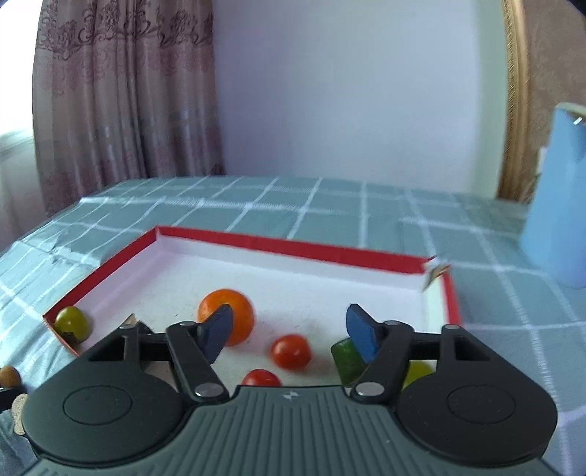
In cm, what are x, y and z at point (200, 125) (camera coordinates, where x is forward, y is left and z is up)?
(117.9, 42.6, 56.7)

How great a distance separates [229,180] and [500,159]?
83.2 centimetres

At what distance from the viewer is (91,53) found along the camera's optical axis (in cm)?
57.2

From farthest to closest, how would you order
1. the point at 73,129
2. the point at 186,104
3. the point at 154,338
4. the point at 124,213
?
the point at 186,104
the point at 73,129
the point at 124,213
the point at 154,338

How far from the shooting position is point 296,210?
0.417 meters

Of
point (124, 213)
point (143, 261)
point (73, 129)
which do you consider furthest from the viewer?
point (73, 129)

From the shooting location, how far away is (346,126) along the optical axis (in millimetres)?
958

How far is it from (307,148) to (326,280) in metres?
0.924

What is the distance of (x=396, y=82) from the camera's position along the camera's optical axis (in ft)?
2.577

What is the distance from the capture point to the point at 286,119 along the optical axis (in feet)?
3.474

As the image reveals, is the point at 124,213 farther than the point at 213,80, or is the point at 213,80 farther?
the point at 213,80

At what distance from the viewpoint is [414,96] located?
0.778 meters

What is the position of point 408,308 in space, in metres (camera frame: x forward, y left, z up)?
(0.221, -0.104, -0.056)

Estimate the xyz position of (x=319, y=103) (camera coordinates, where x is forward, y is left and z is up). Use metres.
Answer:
(0.963, -0.116, 0.544)

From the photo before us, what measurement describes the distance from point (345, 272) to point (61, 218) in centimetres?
61.6

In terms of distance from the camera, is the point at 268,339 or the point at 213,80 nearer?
the point at 268,339

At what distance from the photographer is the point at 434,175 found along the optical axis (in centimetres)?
87.2

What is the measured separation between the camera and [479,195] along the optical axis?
803 mm

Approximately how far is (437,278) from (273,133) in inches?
41.48

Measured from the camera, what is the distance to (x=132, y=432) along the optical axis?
38mm

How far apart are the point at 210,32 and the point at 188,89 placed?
1.090ft

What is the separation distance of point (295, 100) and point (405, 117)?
443 millimetres

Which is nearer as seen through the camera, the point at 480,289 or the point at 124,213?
the point at 480,289
